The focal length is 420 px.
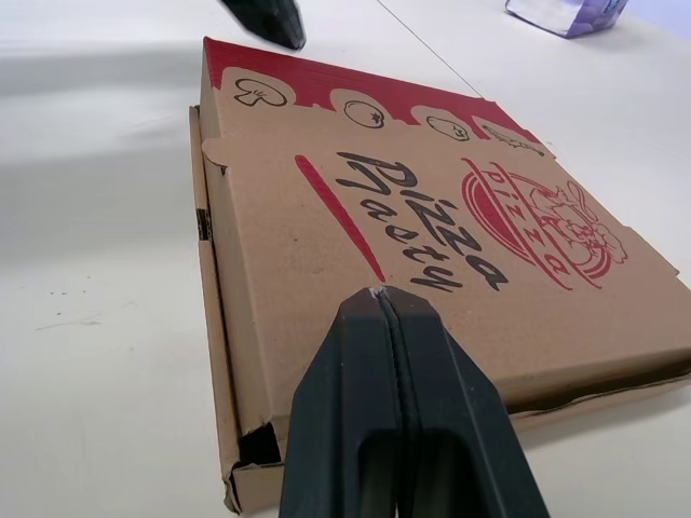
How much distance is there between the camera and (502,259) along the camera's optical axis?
14.9cm

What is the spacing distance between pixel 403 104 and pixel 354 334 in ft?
0.57

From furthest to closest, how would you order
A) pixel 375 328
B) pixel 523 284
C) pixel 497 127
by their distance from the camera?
pixel 497 127
pixel 523 284
pixel 375 328

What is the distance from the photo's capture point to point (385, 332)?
0.07m

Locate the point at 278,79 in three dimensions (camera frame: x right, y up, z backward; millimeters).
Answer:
(-30, 81, -186)

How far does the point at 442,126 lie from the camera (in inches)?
8.42

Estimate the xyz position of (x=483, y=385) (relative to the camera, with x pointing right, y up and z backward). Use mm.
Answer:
(22, -19, -66)

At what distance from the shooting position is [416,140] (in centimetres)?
19.2

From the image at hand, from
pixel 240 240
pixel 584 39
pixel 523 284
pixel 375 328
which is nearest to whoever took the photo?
pixel 375 328

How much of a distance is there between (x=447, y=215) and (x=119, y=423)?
5.41 inches

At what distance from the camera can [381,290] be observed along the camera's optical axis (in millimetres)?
91

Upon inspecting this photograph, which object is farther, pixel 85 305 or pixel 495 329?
pixel 85 305

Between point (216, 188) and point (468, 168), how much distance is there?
11.1cm

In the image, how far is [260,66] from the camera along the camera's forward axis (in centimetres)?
18.9

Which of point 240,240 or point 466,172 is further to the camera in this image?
point 466,172

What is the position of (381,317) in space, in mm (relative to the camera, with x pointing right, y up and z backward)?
(6, -10, -76)

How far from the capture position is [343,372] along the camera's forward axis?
0.06 m

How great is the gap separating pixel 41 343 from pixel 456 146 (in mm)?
196

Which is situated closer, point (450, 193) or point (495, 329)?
point (495, 329)

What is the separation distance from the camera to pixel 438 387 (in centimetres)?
6.3

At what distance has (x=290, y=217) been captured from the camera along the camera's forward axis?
126 mm

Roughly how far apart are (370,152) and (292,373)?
10.9 centimetres

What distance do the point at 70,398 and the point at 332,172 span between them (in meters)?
0.12
